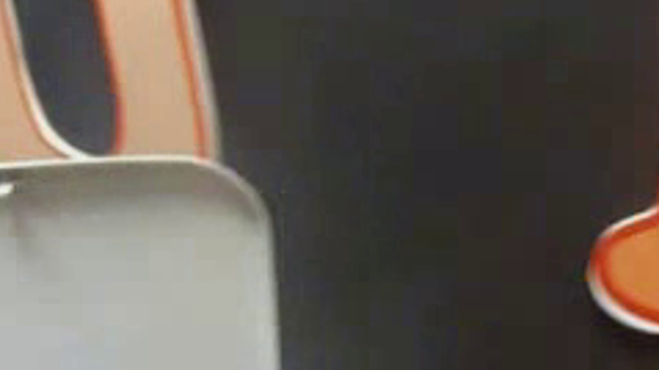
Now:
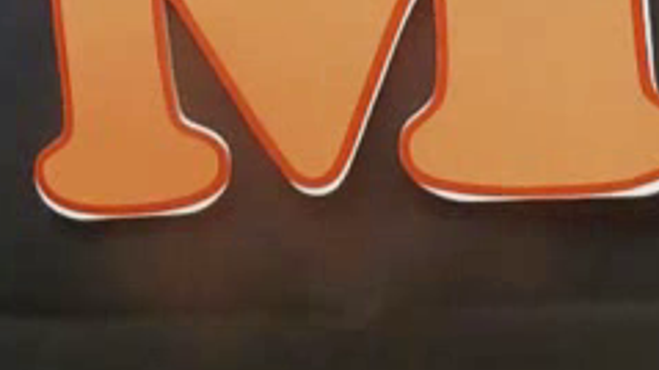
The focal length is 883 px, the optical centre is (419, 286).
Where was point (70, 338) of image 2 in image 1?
out of view
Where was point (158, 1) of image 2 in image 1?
out of view
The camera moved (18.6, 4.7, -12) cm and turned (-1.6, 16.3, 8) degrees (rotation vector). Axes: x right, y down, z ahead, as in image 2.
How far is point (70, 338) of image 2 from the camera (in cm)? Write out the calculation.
Match in image 1: out of view, so can't triangulate
Estimated depth ~ 51.3 cm
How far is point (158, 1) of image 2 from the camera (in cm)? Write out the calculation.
Match in image 1: out of view, so can't triangulate
Estimated depth ~ 41.0 cm
